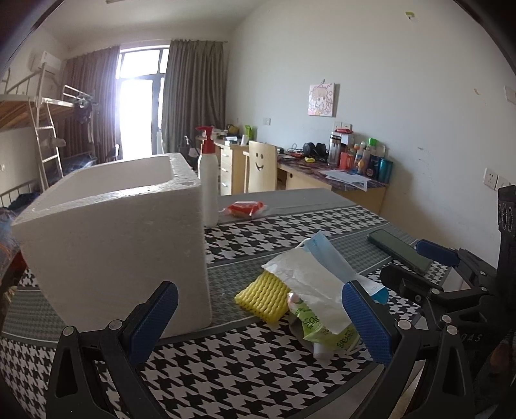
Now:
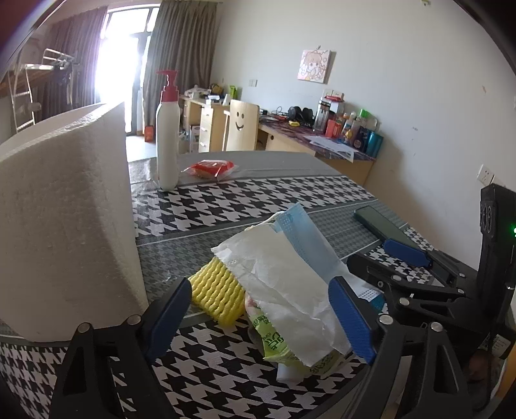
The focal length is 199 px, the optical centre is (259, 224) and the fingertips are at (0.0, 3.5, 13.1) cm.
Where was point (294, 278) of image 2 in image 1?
[321, 279]
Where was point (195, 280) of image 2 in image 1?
[246, 292]
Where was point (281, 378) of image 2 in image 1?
[316, 354]
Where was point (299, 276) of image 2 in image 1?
[324, 278]
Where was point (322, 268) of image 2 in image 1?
[341, 276]
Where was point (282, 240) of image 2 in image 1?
[311, 257]
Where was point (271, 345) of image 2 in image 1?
[308, 325]
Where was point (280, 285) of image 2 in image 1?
[312, 283]
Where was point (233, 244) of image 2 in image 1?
[277, 261]
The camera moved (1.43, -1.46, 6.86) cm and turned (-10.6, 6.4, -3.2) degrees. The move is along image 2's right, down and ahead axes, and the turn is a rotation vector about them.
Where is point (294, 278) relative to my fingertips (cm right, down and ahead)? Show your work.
In image 1: (321, 279)
Lens distortion: too large to triangulate
Depth ≈ 12.9 cm
Right of the camera = (x − centre x) × depth / focal length = (294 − 259) × 12.9 / 199 = 2.3 cm
Down from the camera = (y − centre y) × depth / focal length = (278 − 224) × 12.9 / 199 = 3.5 cm
From the fingertips = (right, down, depth) − fingertips = (2.3, 3.5, 12.9) − (0.0, 3.5, 13.1) = (2.3, 0.0, -0.2) cm
Would the fingertips close on that exact spot? maybe
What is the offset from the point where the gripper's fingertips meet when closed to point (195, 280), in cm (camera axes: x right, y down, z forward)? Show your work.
In image 1: (246, 292)
Lens distortion: small
Without the rotation = (246, 292) rotated by (10.6, -6.4, 3.2) degrees = (222, 252)
Disparity in y = 252 − 280 = -28 px
Pixels from centre = 252 − 224 = 28 px
Depth = (focal length × move down − pixels from centre × move ahead) / disparity = (199 × (-1.46) − 28 × 6.86) / (-28) = (-290.54 − 192.08) / (-28) = -482.62 / (-28) = 17.2 cm
Right of the camera ≈ -5.9 cm
Down from the camera ≈ 5.1 cm
From the fingertips = (right, down, depth) − fingertips = (-5.9, 5.1, 17.2) − (0.0, 3.5, 13.1) = (-5.9, 1.6, 4.1) cm
Would the fingertips close on that exact spot? no
